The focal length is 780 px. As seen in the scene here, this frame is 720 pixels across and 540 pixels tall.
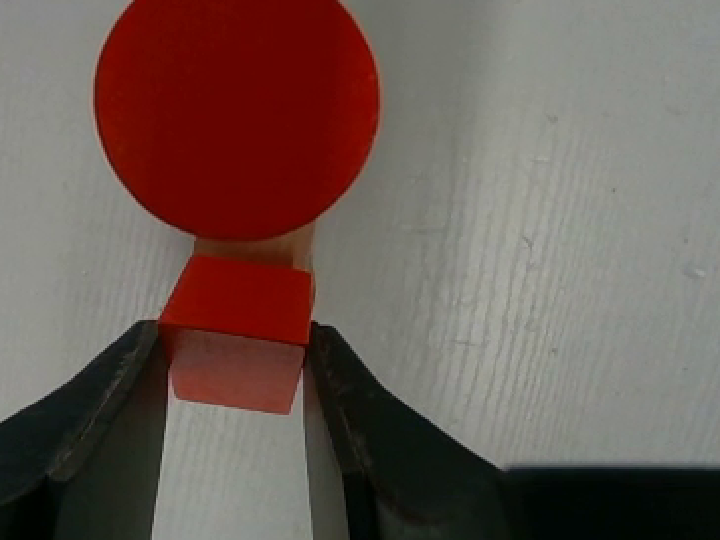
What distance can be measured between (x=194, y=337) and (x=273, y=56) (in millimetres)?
72

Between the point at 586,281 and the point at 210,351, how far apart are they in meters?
0.14

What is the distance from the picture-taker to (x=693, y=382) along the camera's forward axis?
0.25 m

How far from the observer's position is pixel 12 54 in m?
0.21

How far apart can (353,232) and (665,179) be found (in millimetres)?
93

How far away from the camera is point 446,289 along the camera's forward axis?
9.33 inches

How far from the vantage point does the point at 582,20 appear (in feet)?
0.74

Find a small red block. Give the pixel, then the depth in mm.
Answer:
(236,331), 132 mm

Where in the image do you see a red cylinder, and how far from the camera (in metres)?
(236, 95), 0.073 metres

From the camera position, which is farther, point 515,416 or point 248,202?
point 515,416

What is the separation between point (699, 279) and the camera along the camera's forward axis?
245 millimetres

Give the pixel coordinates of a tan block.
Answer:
(258, 248)

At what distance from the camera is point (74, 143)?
215mm

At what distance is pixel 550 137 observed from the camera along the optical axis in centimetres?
23.1

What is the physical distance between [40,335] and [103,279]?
1.05 inches

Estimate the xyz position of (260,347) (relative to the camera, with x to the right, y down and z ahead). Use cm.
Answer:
(-1.8, 1.3, 13.4)

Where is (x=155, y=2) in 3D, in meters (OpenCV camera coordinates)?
(-0.019, -0.025, 0.070)

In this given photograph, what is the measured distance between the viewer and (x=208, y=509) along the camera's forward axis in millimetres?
244

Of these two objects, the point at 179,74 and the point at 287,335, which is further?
the point at 287,335

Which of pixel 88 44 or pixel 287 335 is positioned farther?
pixel 88 44
